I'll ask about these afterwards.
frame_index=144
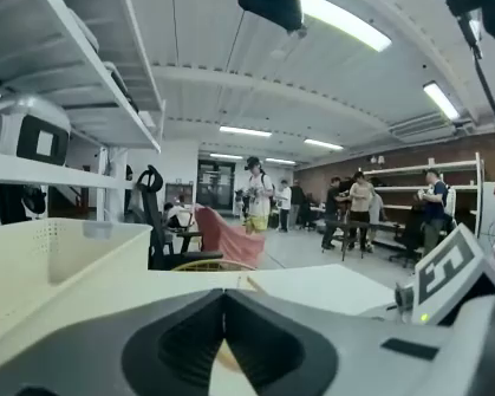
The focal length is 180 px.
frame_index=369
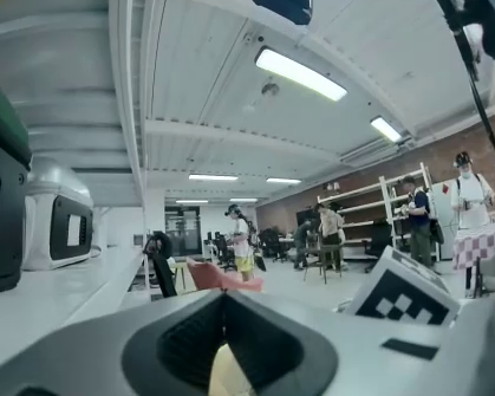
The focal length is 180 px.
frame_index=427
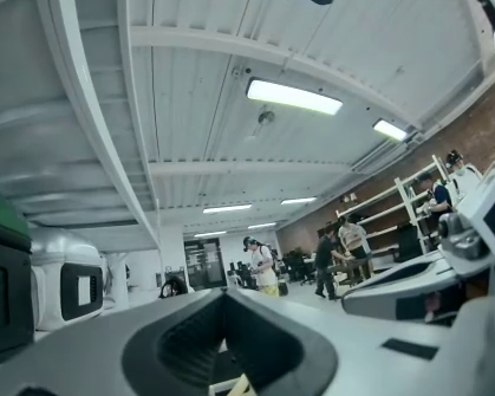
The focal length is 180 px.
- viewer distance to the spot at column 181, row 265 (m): 4.73
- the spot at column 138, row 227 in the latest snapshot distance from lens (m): 0.82
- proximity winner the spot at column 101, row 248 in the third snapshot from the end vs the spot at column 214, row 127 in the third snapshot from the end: spot at column 101, row 248 in the third snapshot from the end
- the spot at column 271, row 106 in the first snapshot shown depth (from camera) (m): 3.44
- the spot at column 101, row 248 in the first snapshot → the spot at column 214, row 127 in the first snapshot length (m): 4.61
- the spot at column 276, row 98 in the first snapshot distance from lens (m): 3.12
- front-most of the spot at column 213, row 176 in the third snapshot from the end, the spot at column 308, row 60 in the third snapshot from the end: spot at column 308, row 60 in the third snapshot from the end
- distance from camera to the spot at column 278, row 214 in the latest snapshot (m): 5.58
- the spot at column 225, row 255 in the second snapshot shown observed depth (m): 4.85
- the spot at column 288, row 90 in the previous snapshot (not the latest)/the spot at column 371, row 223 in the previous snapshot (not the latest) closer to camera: spot at column 288, row 90 in the previous snapshot (not the latest)
